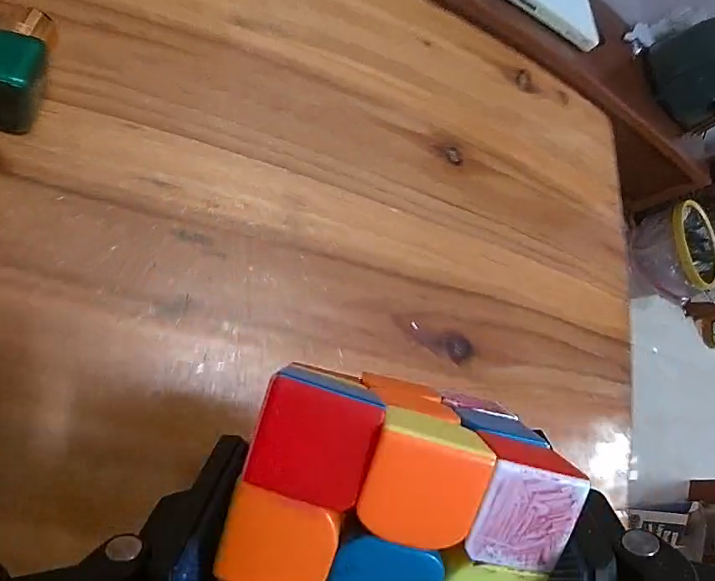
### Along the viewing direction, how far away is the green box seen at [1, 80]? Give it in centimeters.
14.2

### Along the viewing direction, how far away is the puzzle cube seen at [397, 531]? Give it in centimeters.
7.3

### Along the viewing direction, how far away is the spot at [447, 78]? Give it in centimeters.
30.0

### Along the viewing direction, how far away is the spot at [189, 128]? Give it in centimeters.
21.3

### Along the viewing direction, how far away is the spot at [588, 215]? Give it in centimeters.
33.9

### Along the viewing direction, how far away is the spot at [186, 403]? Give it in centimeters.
18.7

